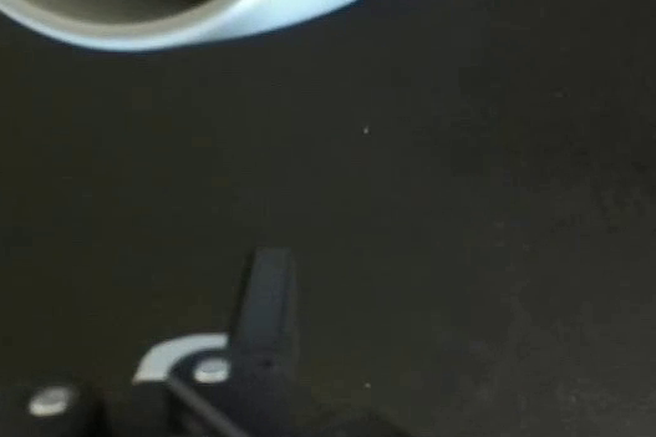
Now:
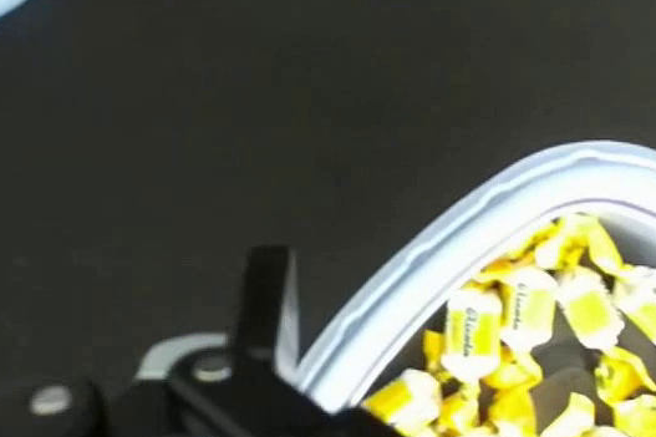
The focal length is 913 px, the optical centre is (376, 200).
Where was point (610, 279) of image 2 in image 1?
out of view
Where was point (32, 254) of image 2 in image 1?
[504, 210]
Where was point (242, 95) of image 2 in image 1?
out of view
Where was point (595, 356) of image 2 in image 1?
out of view
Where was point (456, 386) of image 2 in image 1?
out of view
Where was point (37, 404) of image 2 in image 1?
on the gripper
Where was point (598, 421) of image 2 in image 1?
out of view
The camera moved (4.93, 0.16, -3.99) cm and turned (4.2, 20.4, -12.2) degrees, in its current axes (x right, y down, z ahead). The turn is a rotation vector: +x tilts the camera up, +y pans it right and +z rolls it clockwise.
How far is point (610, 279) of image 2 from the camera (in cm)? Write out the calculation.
Match in image 1: out of view, so can't triangulate
Depth by eye ≈ 26.9 cm
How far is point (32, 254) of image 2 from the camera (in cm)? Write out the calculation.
Match in image 1: (504, 210)
Lens distortion: small
Corrected for the turn = (504, 210) rotated by (-4.2, -20.4, 12.2) degrees = (165, 270)
Parallax in x = 165 - 32 = 133 px
Pixels from centre = 165 - 376 = -211 px
Depth = (focal length × move right - pixels from centre × move ahead) / parallax = (913 × 4.93 - (-211) × (-3.99)) / 133 = (4501.09 - 841.89) / 133 = 3659.2 / 133 = 27.5 cm
